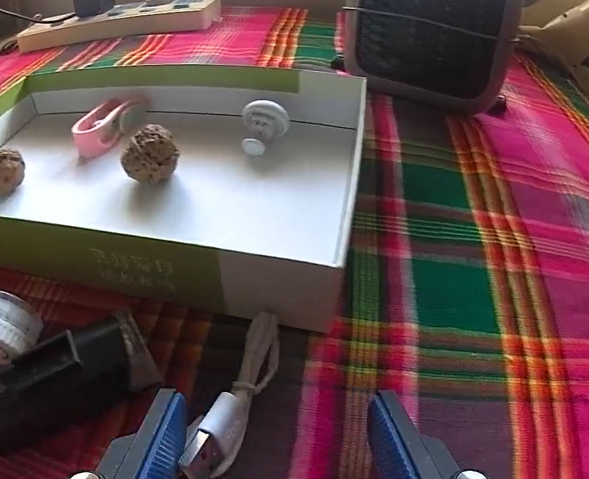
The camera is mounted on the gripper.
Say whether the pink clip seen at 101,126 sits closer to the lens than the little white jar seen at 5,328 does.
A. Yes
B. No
B
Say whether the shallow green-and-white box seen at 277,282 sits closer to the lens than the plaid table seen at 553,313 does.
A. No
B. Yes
B
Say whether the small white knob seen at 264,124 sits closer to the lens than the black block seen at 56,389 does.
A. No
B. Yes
A
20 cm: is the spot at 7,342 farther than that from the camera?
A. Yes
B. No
B
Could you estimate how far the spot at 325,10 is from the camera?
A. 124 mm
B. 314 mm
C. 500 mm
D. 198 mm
C
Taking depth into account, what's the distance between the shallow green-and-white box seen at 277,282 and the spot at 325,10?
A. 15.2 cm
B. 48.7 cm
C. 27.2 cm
B
